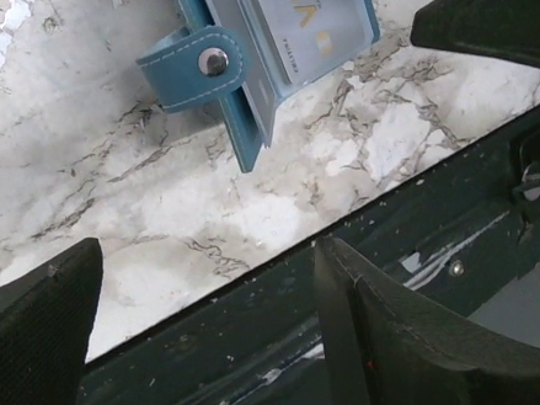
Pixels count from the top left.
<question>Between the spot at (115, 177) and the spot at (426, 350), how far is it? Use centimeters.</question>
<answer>19.0</answer>
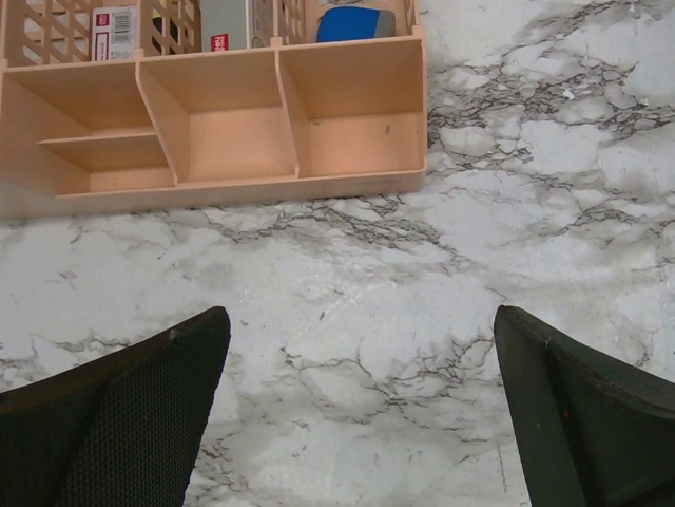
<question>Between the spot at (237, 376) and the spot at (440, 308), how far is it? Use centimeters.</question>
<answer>14.8</answer>
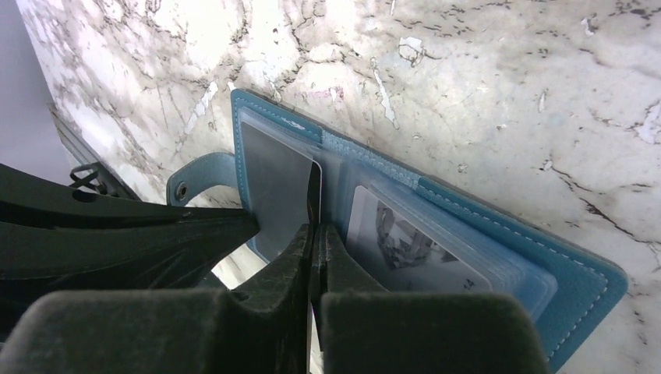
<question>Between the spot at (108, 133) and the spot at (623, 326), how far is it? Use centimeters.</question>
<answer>43.0</answer>
